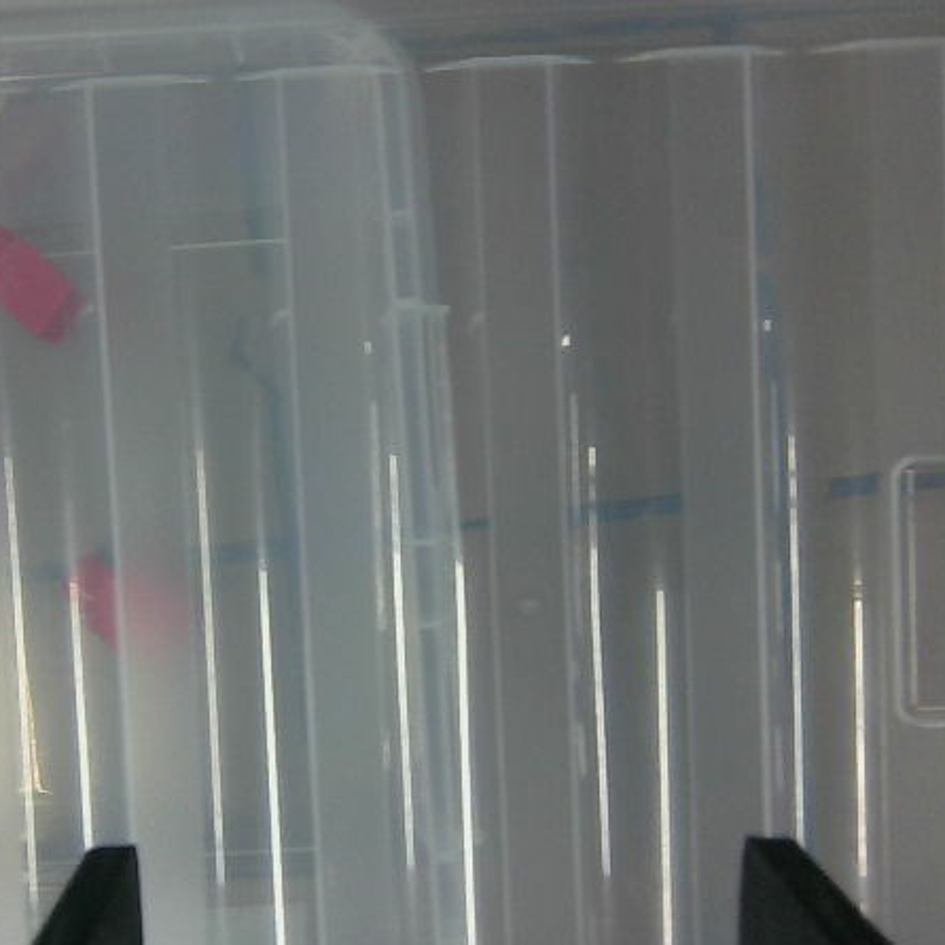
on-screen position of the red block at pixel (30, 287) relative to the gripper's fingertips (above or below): Above.
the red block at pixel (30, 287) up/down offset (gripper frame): 5 inches up.
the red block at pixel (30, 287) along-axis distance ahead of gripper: 6 inches.
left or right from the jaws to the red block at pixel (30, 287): Left.
